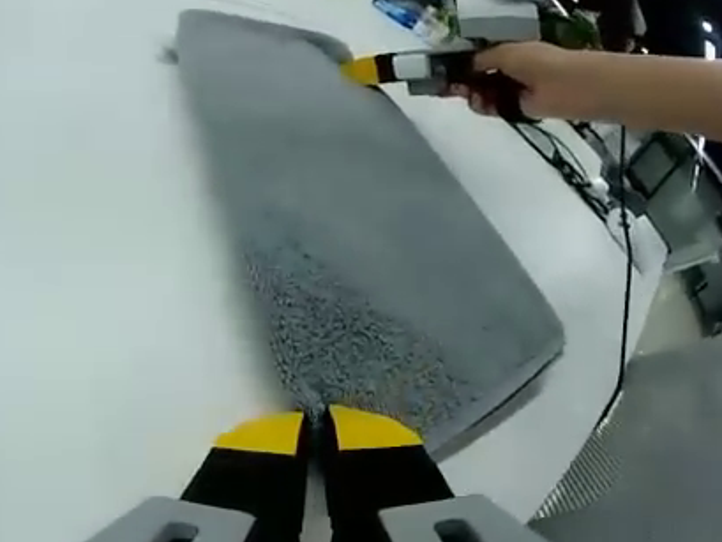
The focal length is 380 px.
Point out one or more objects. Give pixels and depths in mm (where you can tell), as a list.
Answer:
- grey towel [345,235]: 169 mm
- black cable [625,323]

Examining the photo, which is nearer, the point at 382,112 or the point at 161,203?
the point at 161,203

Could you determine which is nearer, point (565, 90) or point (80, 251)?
point (80, 251)

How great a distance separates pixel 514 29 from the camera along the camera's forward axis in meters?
0.223

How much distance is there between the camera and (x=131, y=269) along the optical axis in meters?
0.126

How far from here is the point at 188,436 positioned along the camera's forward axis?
10.4 cm

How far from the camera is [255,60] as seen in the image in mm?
234

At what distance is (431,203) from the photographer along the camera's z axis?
22.2cm

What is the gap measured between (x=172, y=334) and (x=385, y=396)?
0.080 meters

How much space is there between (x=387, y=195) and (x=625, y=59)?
0.214 m

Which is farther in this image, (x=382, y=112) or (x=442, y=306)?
(x=382, y=112)

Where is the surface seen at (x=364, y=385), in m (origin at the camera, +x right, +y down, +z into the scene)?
(0.002, 0.041, 0.129)

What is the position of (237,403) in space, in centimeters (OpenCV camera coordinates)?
(-4.2, 4.7, 12.0)

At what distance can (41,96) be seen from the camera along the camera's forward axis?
0.459 ft

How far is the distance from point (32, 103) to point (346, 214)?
7.69 inches

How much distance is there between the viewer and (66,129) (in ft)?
0.460

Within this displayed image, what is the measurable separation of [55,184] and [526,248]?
0.349 metres

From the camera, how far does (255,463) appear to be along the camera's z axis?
0.079m
